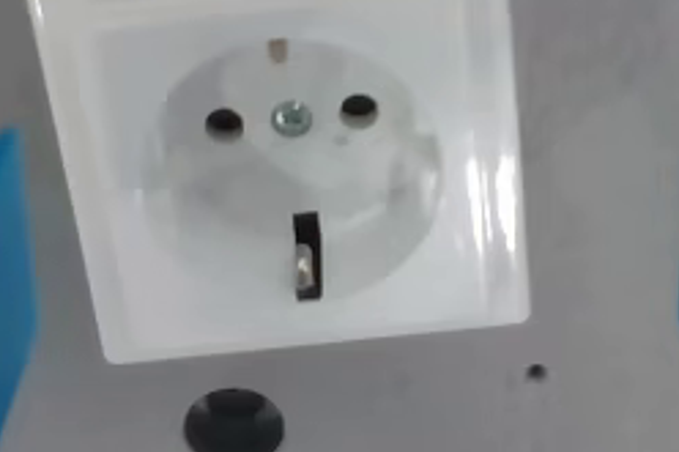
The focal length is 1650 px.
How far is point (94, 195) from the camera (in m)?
0.220
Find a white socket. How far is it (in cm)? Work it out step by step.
Pixel: (272, 20)
Endpoints: (56, 114), (510, 65)
Apparent span = sqrt((510 - 56)^2 + (114 - 65)^2) = 457 px
Real span ≈ 5.9 cm
Depth = focal length * real span / apparent span = 1650 * 5.9 / 457 = 21.3 cm
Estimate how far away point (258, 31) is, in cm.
20.7
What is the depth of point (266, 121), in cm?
23.1
